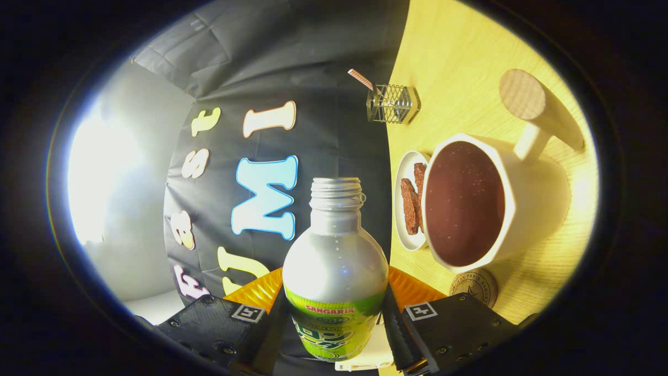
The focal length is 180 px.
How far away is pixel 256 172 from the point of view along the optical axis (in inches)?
26.57

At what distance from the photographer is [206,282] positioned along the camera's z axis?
61.6 centimetres

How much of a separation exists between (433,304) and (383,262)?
0.04m

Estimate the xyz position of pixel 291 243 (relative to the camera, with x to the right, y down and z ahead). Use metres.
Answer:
(-0.153, 0.226, 0.600)

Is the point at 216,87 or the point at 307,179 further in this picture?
the point at 216,87

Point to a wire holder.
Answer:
[394,104]

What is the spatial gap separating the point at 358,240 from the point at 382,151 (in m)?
0.59

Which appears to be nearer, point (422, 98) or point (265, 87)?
point (422, 98)

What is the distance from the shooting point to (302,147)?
2.200 feet

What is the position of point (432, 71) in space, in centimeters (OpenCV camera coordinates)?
(18.3, -25.4, 23.0)

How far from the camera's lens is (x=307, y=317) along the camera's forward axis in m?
0.08

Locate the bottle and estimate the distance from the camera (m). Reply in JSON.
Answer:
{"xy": [334, 274], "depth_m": 0.079}

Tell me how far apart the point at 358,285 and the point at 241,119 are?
93.8 cm

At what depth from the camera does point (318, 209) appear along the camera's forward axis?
0.316 ft

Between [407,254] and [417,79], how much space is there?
444 millimetres

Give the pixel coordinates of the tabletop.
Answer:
[462,47]

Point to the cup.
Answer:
(490, 202)

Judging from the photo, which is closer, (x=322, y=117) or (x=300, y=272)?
(x=300, y=272)

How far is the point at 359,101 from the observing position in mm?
685

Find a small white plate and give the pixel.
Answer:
(400, 221)

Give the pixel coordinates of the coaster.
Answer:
(474, 288)

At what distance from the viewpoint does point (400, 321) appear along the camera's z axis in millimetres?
58

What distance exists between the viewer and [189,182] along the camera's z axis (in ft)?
2.40
